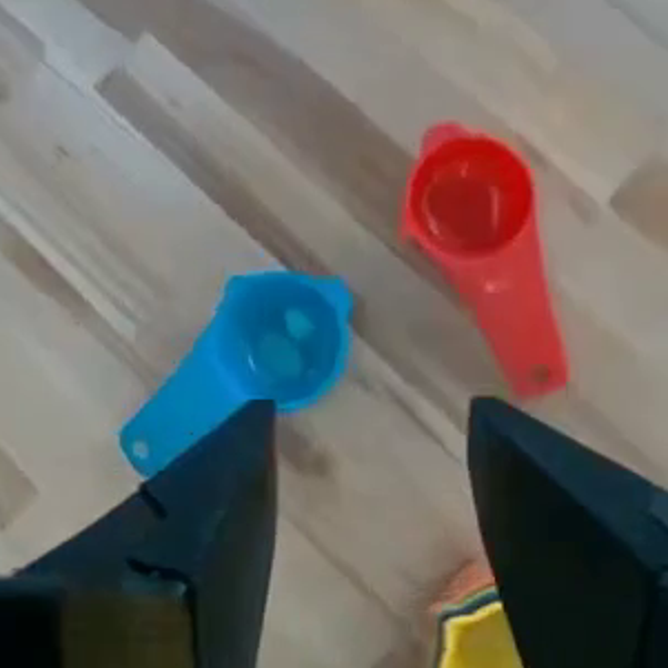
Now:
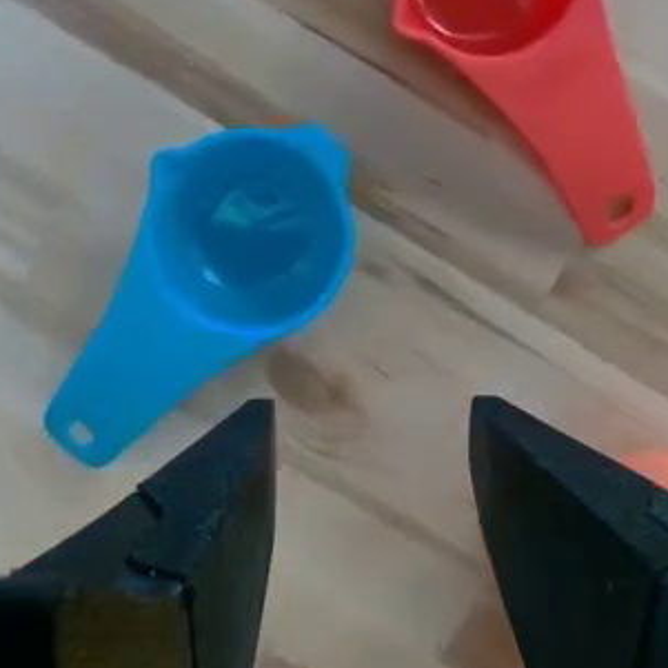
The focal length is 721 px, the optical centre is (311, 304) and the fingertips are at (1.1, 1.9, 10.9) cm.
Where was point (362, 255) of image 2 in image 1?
[357, 371]
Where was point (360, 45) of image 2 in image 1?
[387, 235]
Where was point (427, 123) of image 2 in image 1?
[419, 292]
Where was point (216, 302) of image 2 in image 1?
[249, 379]
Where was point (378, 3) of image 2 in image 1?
[398, 208]
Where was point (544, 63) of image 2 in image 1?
[494, 268]
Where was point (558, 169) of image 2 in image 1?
[497, 340]
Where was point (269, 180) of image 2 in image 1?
[301, 309]
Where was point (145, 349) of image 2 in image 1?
[196, 400]
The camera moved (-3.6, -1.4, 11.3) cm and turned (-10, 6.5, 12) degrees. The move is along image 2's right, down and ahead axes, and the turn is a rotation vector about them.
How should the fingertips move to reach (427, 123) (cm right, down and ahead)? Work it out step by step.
In image 1: (419, 292)
Lens distortion: small
Without the rotation = (419, 292) rotated by (10, -6.5, -12) degrees = (320, 152)
Parallax in x = 320 − 427 = -107 px
Pixels from centre = 320 − 311 = 9 px
Depth = (focal length × move right − pixels from centre × move ahead) / parallax = (721 × (-3.6) − 9 × 11.3) / (-107) = (-2595.6 − 101.7) / (-107) = -2697.3 / (-107) = 25.2 cm
Right of the camera = (x − centre x) × depth / focal length = (427 − 311) × 25.2 / 721 = 4.1 cm
Down from the camera = (y − centre y) × depth / focal length = (123 − 304) × 25.2 / 721 = -6.3 cm
Offset = (right, down, depth) − fingertips = (4.1, -6.3, 25.2) − (1.1, 1.9, 10.9) = (3.0, -8.2, 14.3) cm
Would closing now pinch that exact spot? no
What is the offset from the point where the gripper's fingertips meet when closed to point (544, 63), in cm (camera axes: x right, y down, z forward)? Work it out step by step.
In image 1: (494, 268)
Lens distortion: small
Without the rotation = (494, 268) rotated by (10, -6.5, -12) degrees = (389, 113)
Parallax in x = 389 − 544 = -155 px
Pixels from centre = 389 − 311 = 78 px
Depth = (focal length × move right − pixels from centre × move ahead) / parallax = (721 × (-3.6) − 78 × 11.3) / (-155) = (-2595.6 − 881.4) / (-155) = -3477 / (-155) = 22.4 cm
Right of the camera = (x − centre x) × depth / focal length = (544 − 311) × 22.4 / 721 = 7.2 cm
Down from the camera = (y − centre y) × depth / focal length = (63 − 304) × 22.4 / 721 = -7.5 cm
Offset = (right, down, depth) − fingertips = (7.2, -7.5, 22.4) − (1.1, 1.9, 10.9) = (6.1, -9.4, 11.5) cm
Would closing now pinch that exact spot? no
